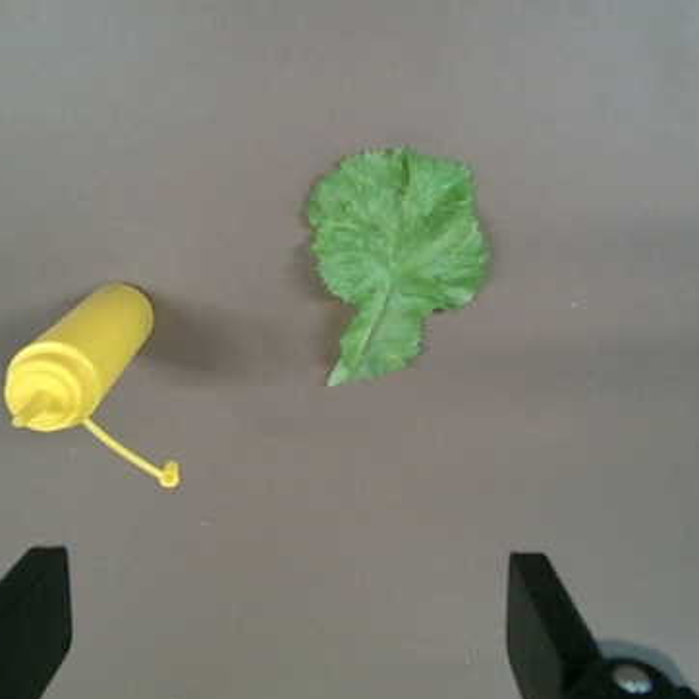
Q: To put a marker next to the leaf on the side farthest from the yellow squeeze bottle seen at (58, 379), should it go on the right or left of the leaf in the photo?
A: right
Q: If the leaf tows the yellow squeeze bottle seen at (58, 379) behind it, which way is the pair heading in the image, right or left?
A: right
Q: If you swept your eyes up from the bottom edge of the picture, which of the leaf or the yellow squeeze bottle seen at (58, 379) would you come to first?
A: the yellow squeeze bottle
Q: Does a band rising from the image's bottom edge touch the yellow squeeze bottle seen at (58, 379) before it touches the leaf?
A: yes
